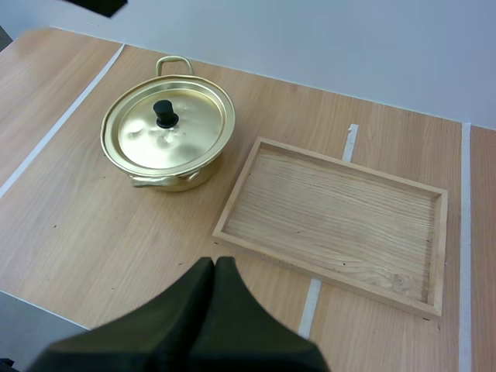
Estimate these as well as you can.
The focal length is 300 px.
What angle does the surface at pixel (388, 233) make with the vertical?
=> 90°
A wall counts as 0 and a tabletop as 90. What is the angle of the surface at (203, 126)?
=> 81°
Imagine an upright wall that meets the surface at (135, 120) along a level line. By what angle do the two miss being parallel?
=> 78°
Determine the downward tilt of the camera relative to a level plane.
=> 60°
